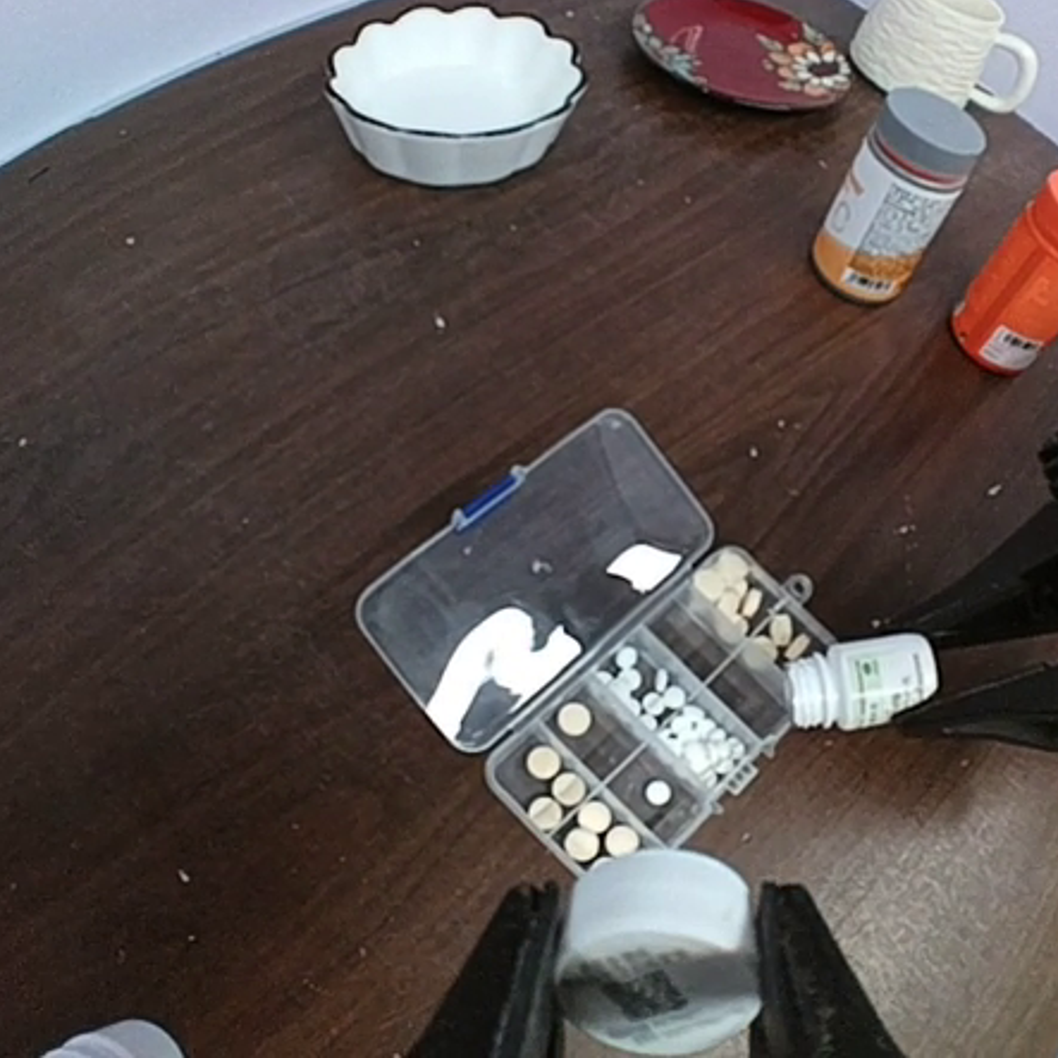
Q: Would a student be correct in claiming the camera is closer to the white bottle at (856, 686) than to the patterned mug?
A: Yes
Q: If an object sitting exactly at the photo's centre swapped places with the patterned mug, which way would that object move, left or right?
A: Right
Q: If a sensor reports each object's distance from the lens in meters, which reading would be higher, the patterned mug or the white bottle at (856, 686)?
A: The patterned mug
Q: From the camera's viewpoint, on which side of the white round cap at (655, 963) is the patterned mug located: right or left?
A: Right
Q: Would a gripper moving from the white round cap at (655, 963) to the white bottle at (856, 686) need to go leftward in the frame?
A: No
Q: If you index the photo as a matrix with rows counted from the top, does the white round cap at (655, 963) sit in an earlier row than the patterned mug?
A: No
